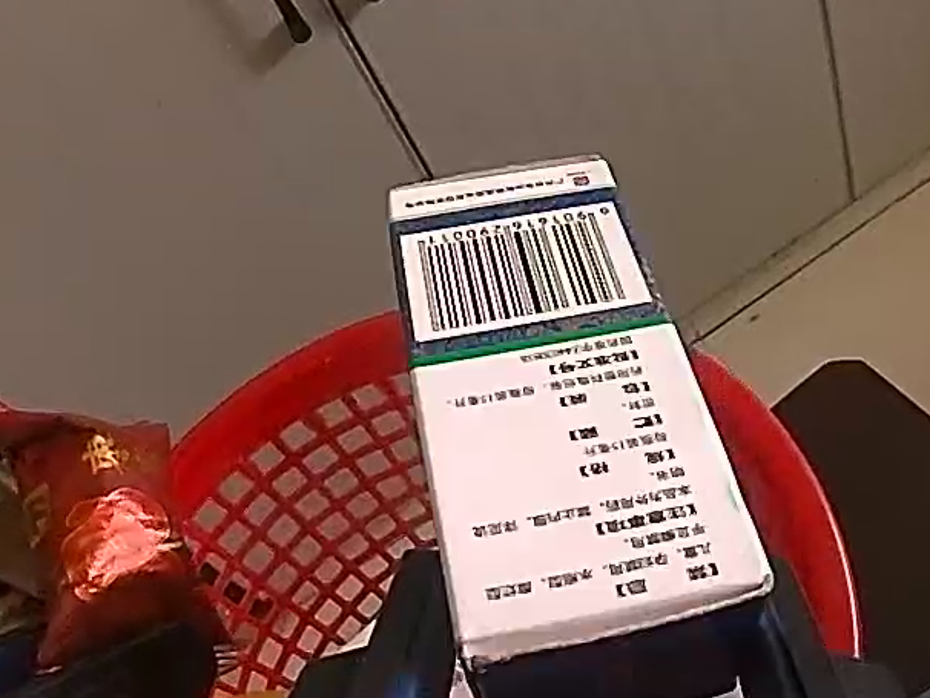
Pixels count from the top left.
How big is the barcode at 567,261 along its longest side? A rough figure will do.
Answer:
approx. 31mm
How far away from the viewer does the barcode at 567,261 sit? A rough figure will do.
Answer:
approx. 130mm
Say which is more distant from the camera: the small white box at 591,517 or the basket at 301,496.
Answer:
the basket
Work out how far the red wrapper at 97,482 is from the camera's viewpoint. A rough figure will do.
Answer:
approx. 170mm
